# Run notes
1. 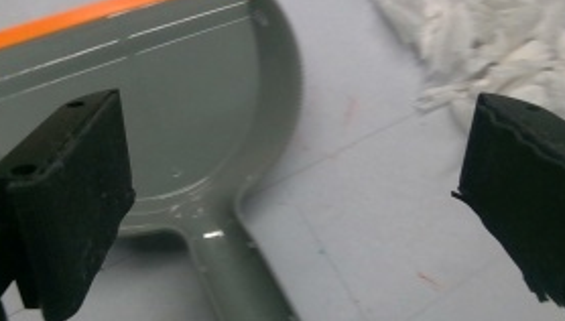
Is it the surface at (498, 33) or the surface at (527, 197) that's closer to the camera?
surface at (527, 197)
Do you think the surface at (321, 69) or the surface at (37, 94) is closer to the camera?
surface at (37, 94)
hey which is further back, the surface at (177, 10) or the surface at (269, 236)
surface at (177, 10)
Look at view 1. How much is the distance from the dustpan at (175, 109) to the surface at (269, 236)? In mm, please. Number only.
85
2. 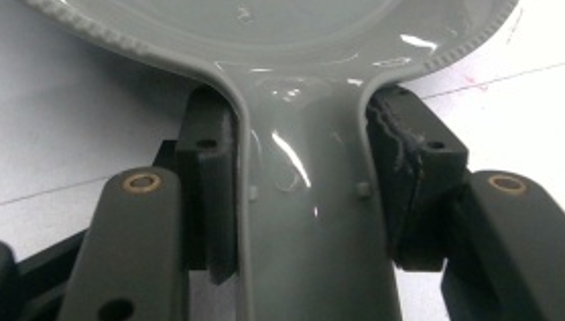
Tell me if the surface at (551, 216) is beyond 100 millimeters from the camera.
No.
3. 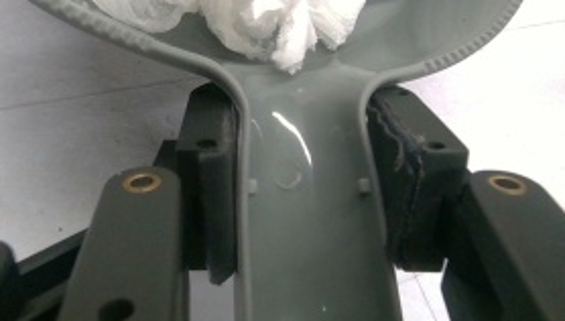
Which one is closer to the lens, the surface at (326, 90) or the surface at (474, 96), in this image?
surface at (326, 90)
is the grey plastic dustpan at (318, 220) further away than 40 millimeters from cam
Yes.
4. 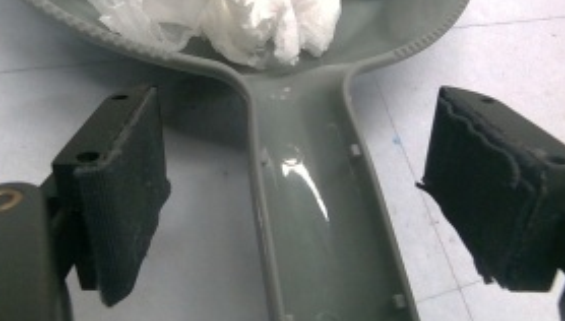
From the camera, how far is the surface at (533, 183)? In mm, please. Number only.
72
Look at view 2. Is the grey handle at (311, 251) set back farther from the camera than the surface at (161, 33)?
No.
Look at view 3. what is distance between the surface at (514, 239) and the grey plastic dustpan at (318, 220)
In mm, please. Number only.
34
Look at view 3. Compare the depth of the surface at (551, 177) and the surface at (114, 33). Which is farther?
surface at (551, 177)
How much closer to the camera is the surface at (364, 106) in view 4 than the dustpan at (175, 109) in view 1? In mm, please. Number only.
86
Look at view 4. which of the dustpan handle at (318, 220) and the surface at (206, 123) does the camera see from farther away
surface at (206, 123)
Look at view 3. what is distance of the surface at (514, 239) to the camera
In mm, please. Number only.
64
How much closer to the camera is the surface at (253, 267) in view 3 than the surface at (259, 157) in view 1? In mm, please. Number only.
153
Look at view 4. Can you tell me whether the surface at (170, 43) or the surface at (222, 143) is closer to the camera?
surface at (170, 43)
